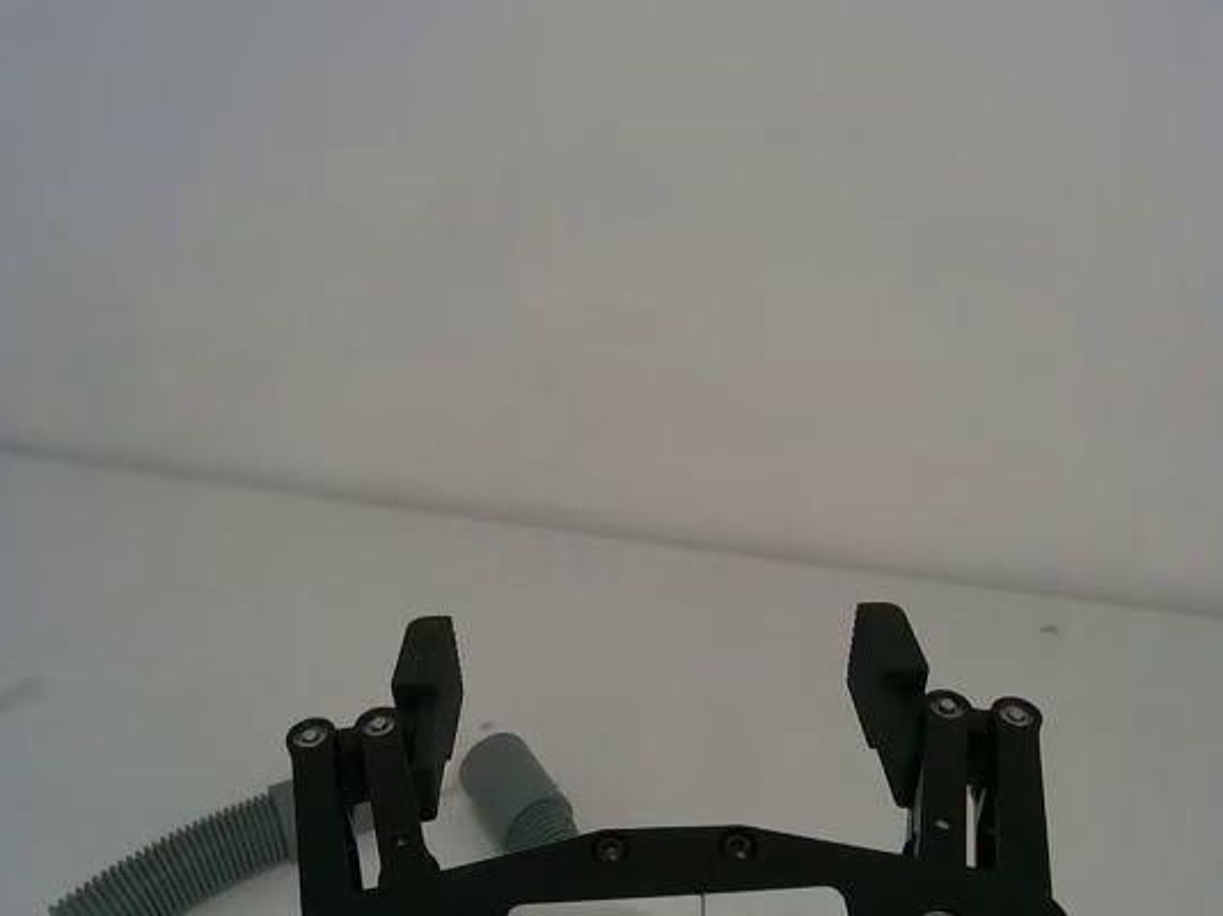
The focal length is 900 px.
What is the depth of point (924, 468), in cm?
42.4
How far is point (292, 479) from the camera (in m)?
0.517
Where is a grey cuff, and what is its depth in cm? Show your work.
Location: (511, 782)
Endpoints: (474, 814), (547, 777)
Size in the image = √((547 - 474)² + (814 - 777)²) = 82 px
True size ≈ 2.9 cm
Depth = focal length · true size / size in the image = 900 · 2.9 / 82 = 31.8 cm
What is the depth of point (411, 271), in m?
0.436
